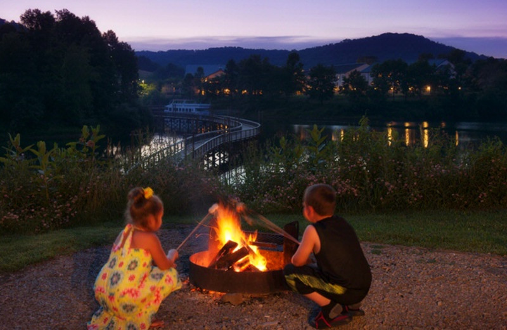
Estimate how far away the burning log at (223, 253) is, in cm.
473.4
